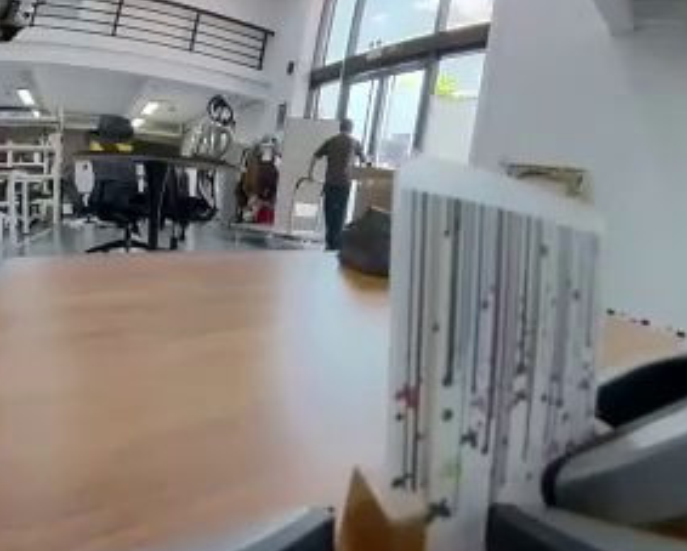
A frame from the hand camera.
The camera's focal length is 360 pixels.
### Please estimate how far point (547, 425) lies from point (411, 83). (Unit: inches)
around 182.2 in

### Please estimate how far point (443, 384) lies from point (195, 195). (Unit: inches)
around 100.9 in

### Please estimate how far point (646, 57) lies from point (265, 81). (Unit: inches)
around 208.6 in

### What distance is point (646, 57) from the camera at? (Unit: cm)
around 193.7 cm

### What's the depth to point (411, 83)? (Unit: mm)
around 4055 mm

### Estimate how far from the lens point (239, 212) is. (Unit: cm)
around 487.1 cm

